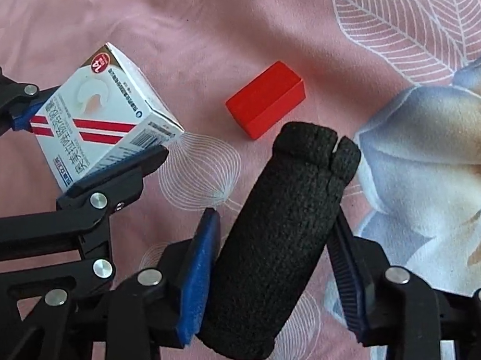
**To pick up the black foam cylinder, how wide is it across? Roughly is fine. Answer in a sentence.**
The estimated width of the black foam cylinder is 1 inch.

